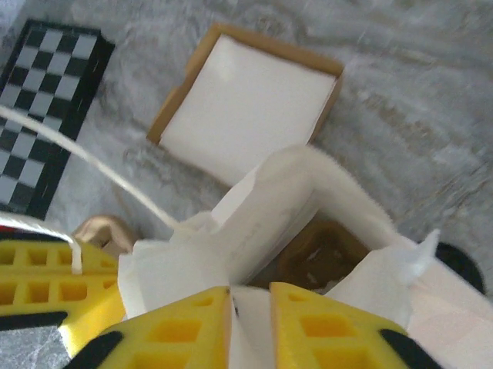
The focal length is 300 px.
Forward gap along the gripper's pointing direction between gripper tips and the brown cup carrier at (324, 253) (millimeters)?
249 millimeters
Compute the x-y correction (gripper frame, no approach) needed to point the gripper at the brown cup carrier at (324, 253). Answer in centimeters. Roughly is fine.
Right 10 centimeters / down 18 centimeters
